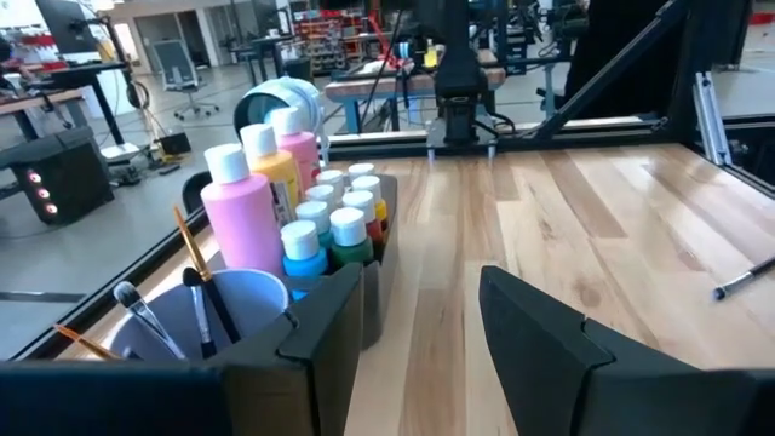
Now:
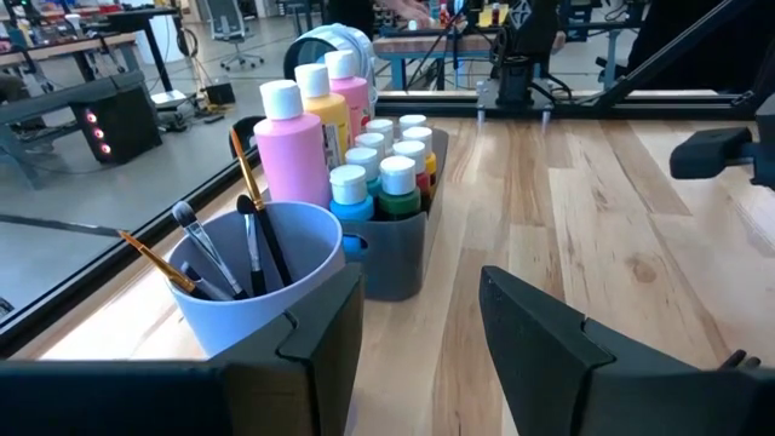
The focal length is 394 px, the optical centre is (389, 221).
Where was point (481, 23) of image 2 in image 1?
[426, 64]
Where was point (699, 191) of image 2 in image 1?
[632, 214]
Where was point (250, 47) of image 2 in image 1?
[204, 96]
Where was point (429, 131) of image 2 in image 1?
[377, 179]
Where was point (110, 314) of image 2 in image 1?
hidden
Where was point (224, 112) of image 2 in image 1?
[180, 161]
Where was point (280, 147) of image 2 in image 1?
[228, 210]
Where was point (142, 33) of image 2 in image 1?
[89, 88]
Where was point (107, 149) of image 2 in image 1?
[53, 209]
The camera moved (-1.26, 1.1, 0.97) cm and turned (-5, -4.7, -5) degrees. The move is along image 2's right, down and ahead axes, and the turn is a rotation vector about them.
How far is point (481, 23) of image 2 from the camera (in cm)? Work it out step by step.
Same point in image 1: (426, 64)
Lens distortion: small
Without the rotation = (426, 64) rotated by (5, 4.7, 5) degrees = (477, 26)
Shift in x = 477 - 481 = -4 px, too small to triangulate
Depth by eye ≈ 175.5 cm
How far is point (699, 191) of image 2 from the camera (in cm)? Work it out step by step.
Same point in image 1: (632, 214)
Lens distortion: small
Without the rotation = (632, 214) rotated by (5, 4.7, 5) degrees = (681, 202)
Shift in x = 681 - 699 = -18 px
Pixels from centre = 681 - 389 = 292 px
Depth = (focal length * move right - pixels from centre * move ahead) / shift = (394 * (-1.26) - 292 * 0.97) / (-18) = (-496.44 - 283.24) / (-18) = -779.68 / (-18) = 43.3 cm
